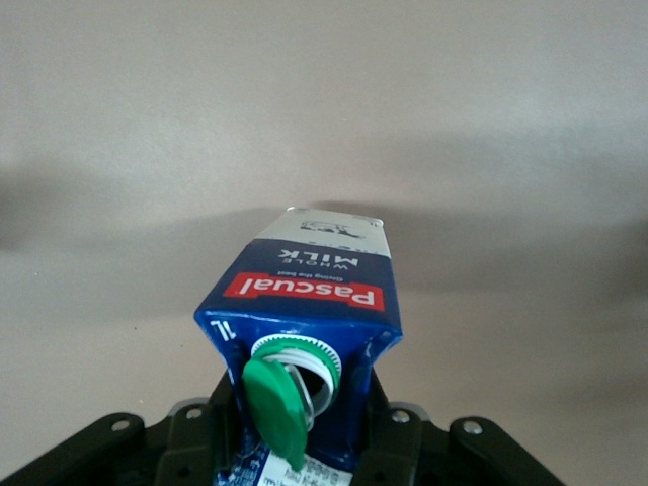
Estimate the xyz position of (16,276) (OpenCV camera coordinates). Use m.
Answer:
(-0.298, 0.028, 0.373)

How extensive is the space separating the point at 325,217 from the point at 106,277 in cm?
25.7

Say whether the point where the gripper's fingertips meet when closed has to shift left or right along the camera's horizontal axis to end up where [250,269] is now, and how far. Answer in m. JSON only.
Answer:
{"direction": "left", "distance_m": 0.019}

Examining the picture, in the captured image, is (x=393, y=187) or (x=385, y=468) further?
(x=393, y=187)

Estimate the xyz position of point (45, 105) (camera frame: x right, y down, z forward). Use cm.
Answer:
(-24.5, -12.3, 33.7)

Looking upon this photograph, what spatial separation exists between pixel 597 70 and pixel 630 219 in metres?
0.138

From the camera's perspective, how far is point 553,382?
0.399 meters

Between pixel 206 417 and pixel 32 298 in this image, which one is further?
pixel 32 298

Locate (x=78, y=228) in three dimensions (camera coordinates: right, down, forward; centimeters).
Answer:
(-23.1, -1.8, 36.2)

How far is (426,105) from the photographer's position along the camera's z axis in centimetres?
33.8

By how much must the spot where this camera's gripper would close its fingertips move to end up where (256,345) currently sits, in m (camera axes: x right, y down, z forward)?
(-0.012, -0.032, -0.042)

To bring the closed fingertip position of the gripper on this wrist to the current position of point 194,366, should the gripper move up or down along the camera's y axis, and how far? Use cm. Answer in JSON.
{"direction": "down", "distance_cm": 5.7}

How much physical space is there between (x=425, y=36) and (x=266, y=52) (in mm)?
134

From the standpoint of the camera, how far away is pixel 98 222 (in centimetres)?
36.1

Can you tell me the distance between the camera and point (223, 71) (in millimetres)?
331

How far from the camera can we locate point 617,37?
0.327 m

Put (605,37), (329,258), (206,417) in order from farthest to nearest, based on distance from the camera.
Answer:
(605,37), (329,258), (206,417)

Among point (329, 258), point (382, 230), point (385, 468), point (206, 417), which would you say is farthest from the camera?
point (382, 230)

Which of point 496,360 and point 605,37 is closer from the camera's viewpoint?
point 605,37

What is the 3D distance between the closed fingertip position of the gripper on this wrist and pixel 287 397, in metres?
0.056

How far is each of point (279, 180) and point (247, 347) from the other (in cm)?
24.6

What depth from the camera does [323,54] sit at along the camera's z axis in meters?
0.329

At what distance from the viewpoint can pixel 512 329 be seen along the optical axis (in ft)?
1.267

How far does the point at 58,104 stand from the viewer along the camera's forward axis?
337mm

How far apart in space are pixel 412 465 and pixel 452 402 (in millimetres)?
345

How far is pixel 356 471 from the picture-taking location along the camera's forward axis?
0.278ft

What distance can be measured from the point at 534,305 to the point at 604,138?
0.537 ft
